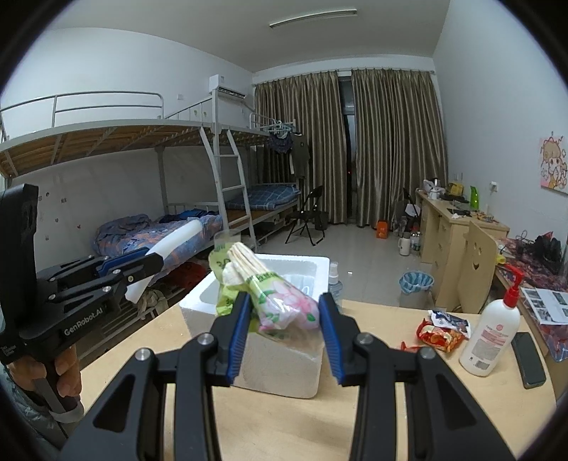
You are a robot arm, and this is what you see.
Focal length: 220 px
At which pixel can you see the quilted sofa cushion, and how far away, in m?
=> not in this picture
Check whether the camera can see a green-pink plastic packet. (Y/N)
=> Y
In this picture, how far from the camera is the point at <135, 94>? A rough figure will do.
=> 1.6 metres
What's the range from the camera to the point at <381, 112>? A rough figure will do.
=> 2.7 metres
